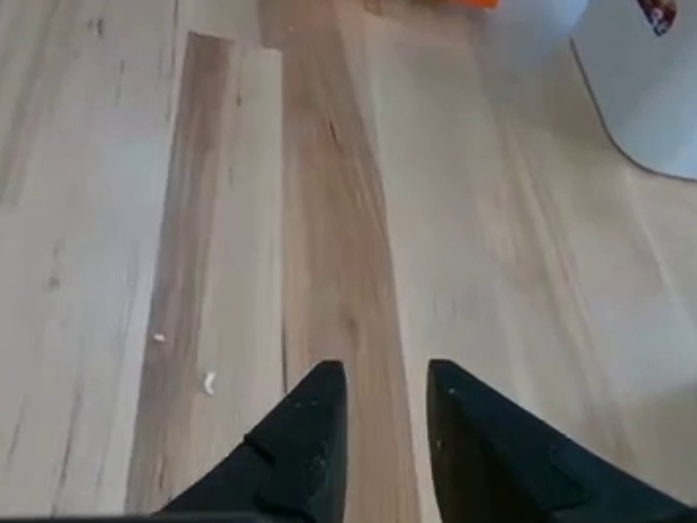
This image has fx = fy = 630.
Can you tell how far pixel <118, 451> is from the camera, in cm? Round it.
Pixel <118, 451> sits about 18 centimetres away.
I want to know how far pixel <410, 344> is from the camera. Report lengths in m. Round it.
Pixel <410, 344> sits about 0.23 metres away.
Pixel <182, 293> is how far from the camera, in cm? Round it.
Depth: 21 centimetres.
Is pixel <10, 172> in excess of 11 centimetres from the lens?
Yes
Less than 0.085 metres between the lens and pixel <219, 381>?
No
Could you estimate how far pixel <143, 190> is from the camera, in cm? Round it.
The depth is 23 centimetres.
